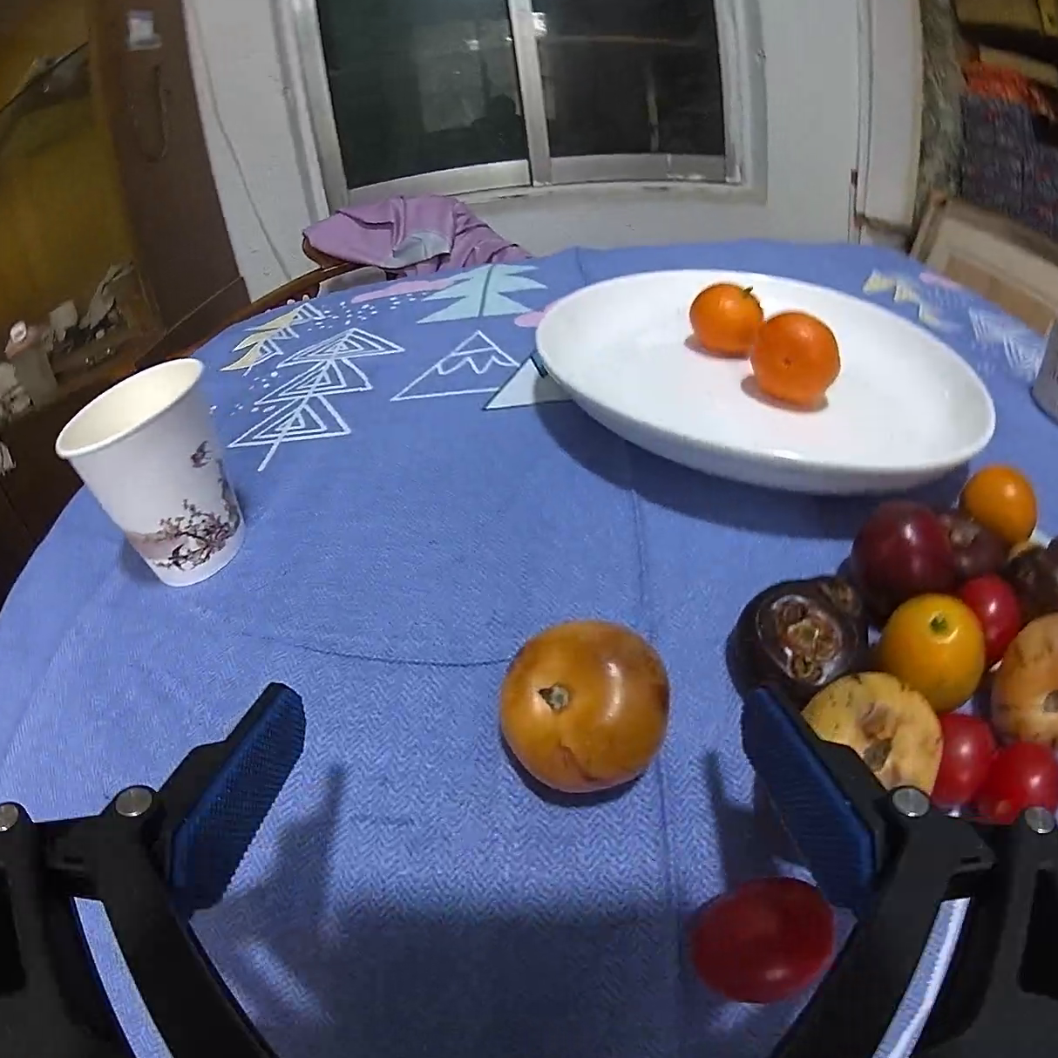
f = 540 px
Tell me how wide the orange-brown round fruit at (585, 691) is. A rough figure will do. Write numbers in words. Four centimetres
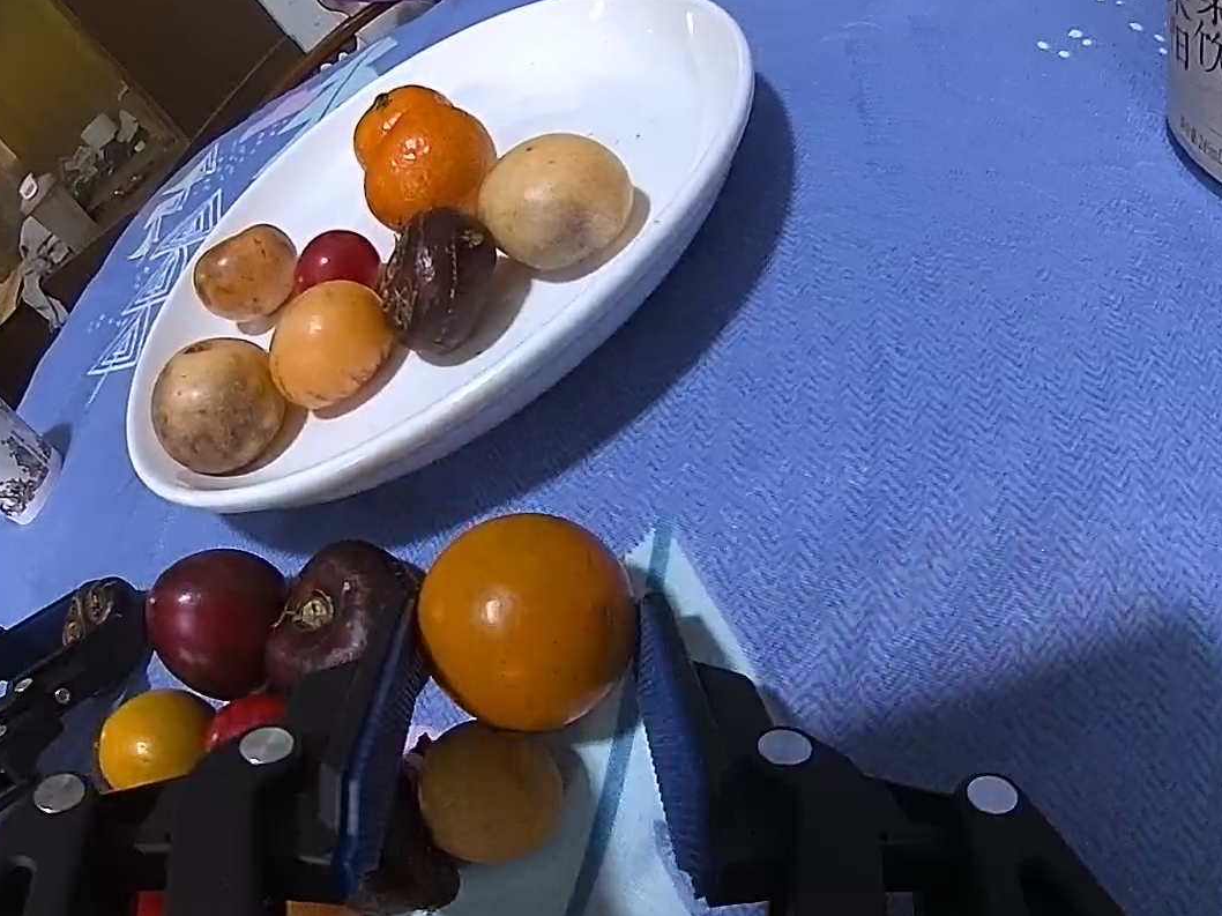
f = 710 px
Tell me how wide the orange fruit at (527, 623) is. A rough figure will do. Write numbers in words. Four centimetres
